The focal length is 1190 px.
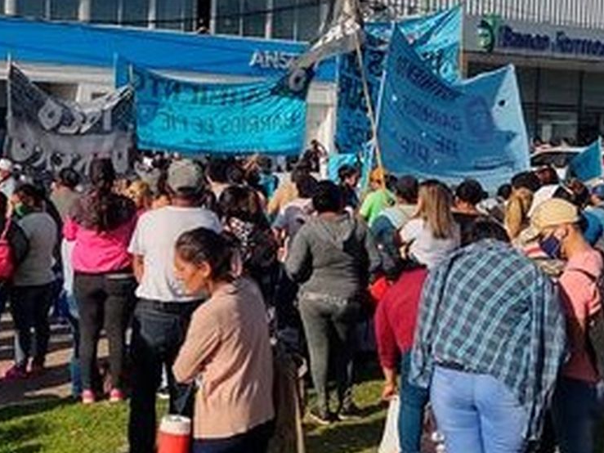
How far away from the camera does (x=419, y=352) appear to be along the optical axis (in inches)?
212

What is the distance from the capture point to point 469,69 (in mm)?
35823

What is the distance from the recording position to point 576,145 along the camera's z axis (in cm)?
3627

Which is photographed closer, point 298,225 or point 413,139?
point 298,225

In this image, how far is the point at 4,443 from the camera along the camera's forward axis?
24.6 feet

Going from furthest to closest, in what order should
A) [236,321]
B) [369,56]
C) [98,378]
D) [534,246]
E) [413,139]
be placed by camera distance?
1. [369,56]
2. [413,139]
3. [98,378]
4. [534,246]
5. [236,321]

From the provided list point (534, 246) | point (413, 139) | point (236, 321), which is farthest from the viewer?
point (413, 139)

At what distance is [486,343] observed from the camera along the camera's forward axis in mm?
5022

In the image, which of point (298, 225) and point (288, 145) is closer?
point (298, 225)

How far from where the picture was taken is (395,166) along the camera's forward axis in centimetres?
1079

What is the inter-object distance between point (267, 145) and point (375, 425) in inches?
262

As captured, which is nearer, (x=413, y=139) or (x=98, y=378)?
(x=98, y=378)

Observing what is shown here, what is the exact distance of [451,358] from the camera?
5.14 metres

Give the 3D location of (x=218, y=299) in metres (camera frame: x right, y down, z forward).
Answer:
(-0.35, 0.30, 4.90)

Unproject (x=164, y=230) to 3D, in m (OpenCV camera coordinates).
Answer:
(-0.76, 0.02, 6.53)

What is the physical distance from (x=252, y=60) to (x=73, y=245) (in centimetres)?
2411

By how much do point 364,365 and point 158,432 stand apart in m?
3.68

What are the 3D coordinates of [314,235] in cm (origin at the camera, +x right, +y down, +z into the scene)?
(8, 6, 753)

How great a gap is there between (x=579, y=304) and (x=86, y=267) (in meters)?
3.58

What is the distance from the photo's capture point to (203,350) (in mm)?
4854

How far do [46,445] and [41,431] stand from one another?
324mm

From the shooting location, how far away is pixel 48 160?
43.7 feet

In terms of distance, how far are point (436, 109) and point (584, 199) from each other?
5.79ft
